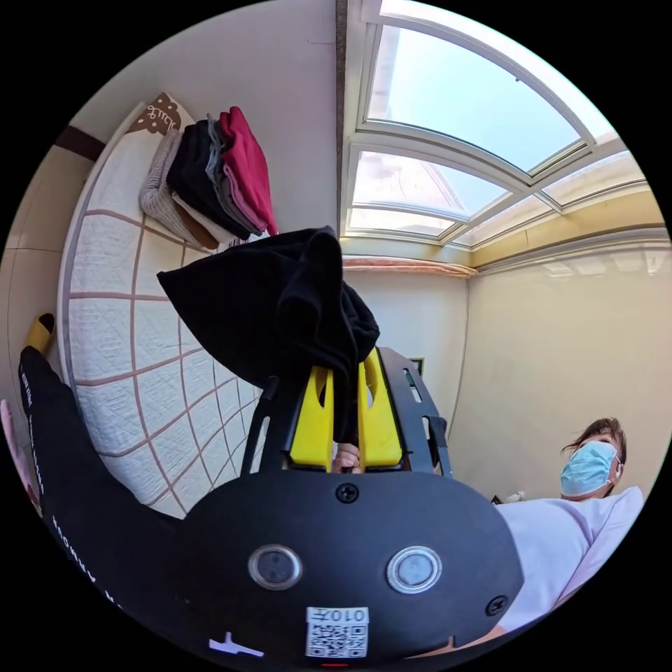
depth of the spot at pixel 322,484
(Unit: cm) 4.8
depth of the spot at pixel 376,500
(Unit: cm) 4.3
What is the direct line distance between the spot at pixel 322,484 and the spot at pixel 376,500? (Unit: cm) 1.6
